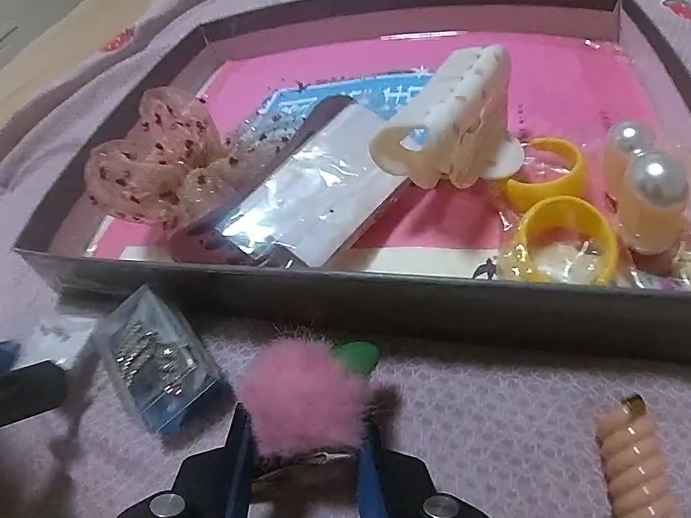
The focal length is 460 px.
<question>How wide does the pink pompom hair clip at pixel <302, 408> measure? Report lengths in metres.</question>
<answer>0.031</answer>
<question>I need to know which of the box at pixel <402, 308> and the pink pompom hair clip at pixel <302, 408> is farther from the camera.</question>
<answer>box</answer>
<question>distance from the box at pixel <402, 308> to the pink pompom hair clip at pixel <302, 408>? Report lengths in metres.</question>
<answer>0.042</answer>
